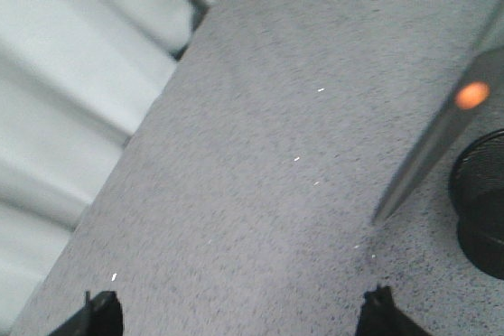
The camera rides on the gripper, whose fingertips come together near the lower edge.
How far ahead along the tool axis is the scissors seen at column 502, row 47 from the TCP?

9.6 cm

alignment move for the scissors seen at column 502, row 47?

11.0 cm right, 6.5 cm up

